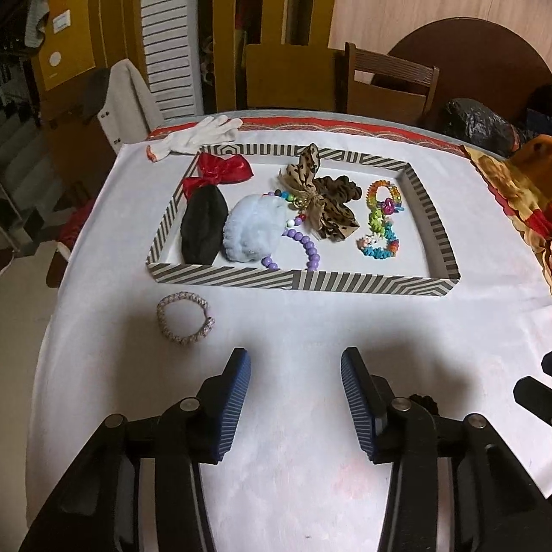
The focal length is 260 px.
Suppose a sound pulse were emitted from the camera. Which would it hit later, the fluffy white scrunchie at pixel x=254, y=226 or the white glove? the white glove
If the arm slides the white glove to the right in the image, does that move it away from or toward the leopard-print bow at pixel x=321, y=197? toward
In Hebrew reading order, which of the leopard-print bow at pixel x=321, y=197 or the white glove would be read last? the white glove
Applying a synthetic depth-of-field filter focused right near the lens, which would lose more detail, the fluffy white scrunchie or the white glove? the white glove
